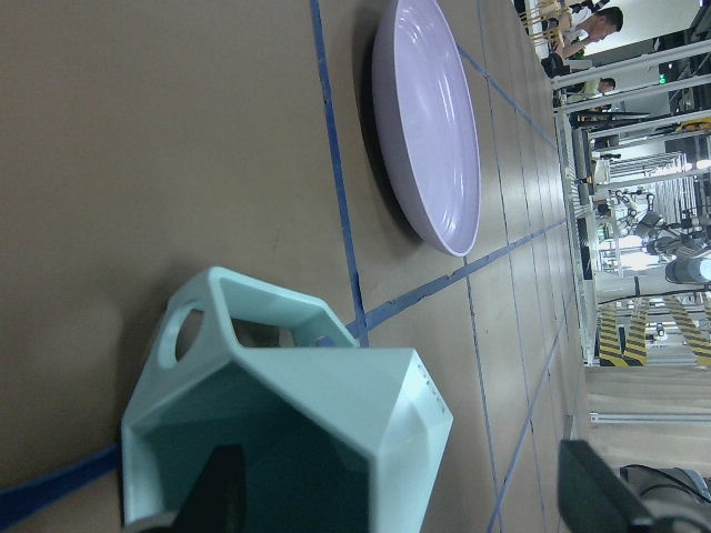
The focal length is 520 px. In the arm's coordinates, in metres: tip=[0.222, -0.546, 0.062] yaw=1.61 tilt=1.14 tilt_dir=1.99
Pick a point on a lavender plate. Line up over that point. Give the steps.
Lavender plate: at (420, 91)
Spot straight below the gripper: (398, 453)
Offset right in the picture ~ 0.198 m
Offset up in the picture ~ 0.251 m
Picture right, in the arm's axes = (cos(yaw), sin(yaw)) = (cos(1.61), sin(1.61)) = (-0.039, 0.999)
Picture up, in the arm's axes = (-sin(yaw), cos(yaw)) = (-0.999, -0.039)
Move = offset right * picture right + offset up * picture up = 0.198 * (-0.039, 0.999) + 0.251 * (-0.999, -0.039) = (-0.258, 0.188) m
Target = tip + move = (0.222, -0.546) + (-0.258, 0.188) = (-0.036, -0.358) m
Length of the move = sqrt((-0.258)**2 + 0.188**2) = 0.319 m
Already lined up (within 0.02 m)? 0.319 >= 0.02, so no
